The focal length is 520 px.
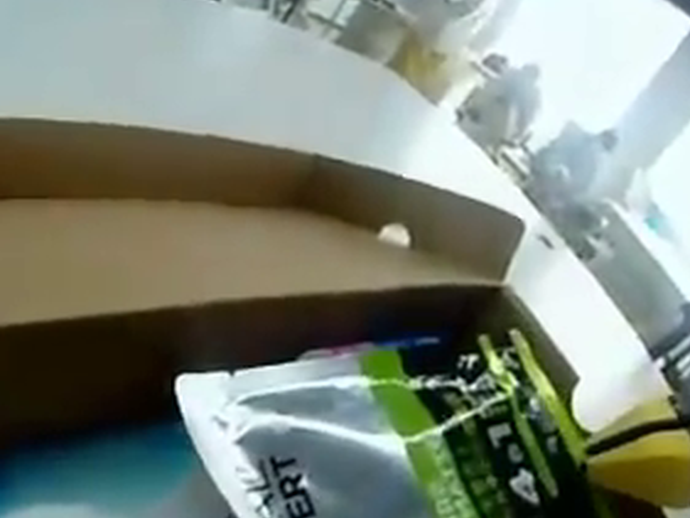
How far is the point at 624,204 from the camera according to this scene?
3.40 m

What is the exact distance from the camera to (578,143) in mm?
3628

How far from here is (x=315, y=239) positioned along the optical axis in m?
0.25

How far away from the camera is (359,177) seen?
325mm

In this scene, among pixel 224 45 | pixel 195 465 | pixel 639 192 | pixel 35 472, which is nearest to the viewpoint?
pixel 35 472

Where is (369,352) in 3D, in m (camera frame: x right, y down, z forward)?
(0.008, 0.031, 0.174)

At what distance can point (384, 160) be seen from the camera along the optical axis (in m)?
0.58

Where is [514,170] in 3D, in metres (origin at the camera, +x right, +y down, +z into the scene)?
(1.342, -0.745, 3.963)

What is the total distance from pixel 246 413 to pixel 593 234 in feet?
10.77

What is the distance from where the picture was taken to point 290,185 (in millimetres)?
337

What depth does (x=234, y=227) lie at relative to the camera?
0.781ft

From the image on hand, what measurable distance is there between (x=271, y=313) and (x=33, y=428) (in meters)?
0.08

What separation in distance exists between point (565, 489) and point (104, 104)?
38.7cm

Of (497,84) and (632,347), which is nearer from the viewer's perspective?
(632,347)

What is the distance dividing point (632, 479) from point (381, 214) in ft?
0.67

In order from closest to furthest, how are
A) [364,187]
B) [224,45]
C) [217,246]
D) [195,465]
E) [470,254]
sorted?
[195,465] < [217,246] < [470,254] < [364,187] < [224,45]

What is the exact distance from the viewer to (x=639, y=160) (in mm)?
4091

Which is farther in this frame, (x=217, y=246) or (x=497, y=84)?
(x=497, y=84)

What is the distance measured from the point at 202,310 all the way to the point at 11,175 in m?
0.15

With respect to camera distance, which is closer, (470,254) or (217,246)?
(217,246)

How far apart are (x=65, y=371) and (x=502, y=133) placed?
13.066 feet

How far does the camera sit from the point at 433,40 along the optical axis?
3438 millimetres

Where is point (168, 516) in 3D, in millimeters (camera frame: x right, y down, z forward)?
(-51, 73, 130)
